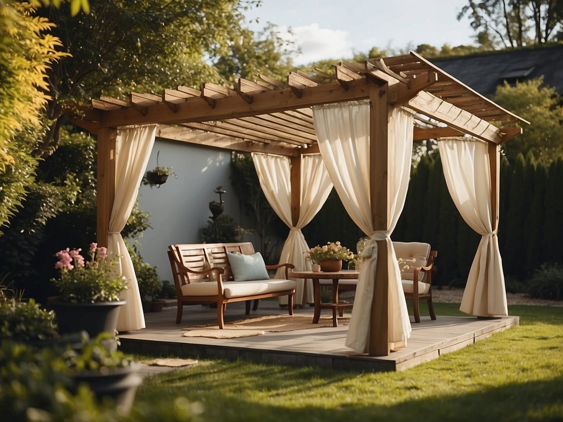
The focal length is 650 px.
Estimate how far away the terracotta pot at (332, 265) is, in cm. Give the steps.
Edge pixels: (319, 265), (342, 265)
True size ≈ 25.9 cm
Apparent size = 342 - 319 = 23 px
Distance = focal length * true size / apparent size = 650 * 25.9 / 23 = 732.0 cm
